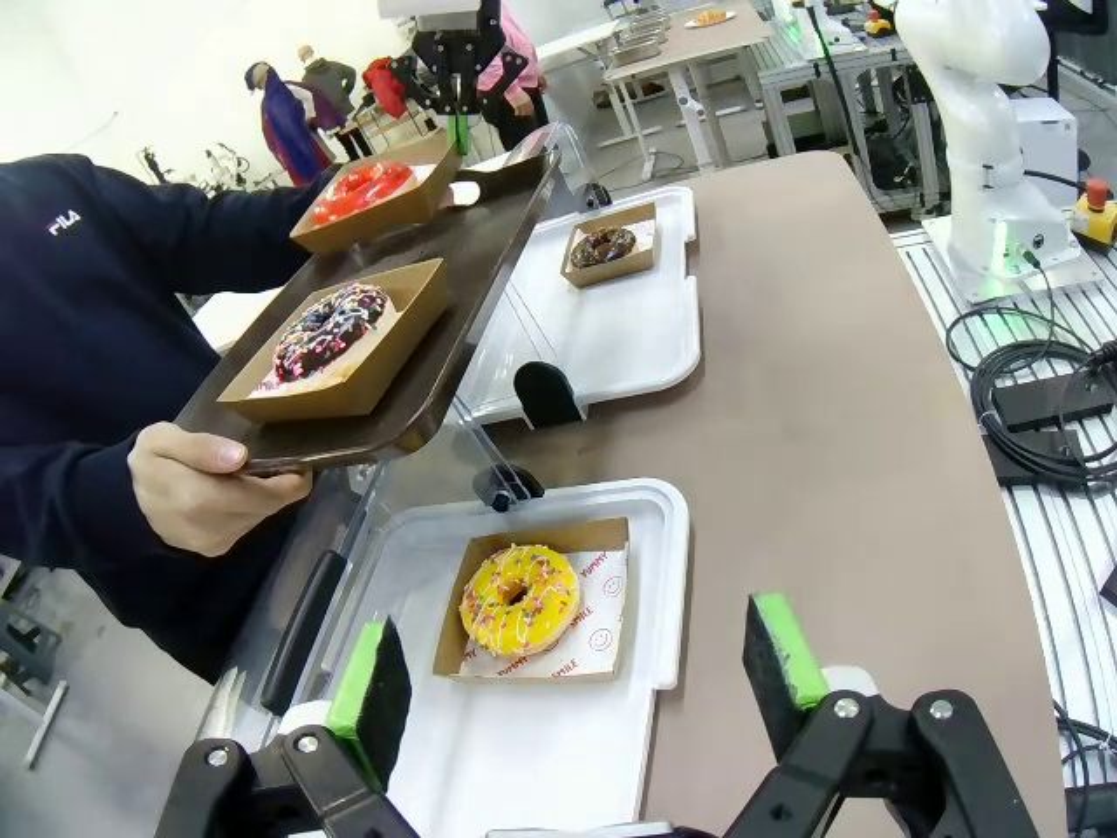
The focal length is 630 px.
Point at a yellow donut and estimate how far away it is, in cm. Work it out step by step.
Pixel: (517, 610)
Edges: (488, 648), (554, 550)
Apparent size = sqrt((554 - 488)^2 + (648 - 550)^2) = 118 px
Physical size ≈ 9.1 cm
Distance from the camera = focal length * physical size / apparent size = 630 * 9.1 / 118 = 48.6 cm
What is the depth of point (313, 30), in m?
3.326
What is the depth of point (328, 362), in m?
0.338
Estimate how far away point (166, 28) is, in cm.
306.9
